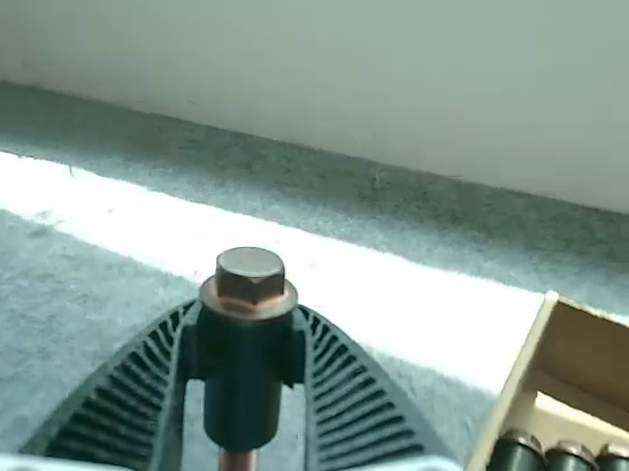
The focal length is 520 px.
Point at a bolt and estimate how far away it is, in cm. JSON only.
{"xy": [250, 273], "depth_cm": 11.0}
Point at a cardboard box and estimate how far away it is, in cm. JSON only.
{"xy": [566, 388], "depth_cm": 26.0}
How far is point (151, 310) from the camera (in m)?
0.296
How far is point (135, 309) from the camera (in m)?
0.296
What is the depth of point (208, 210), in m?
0.390
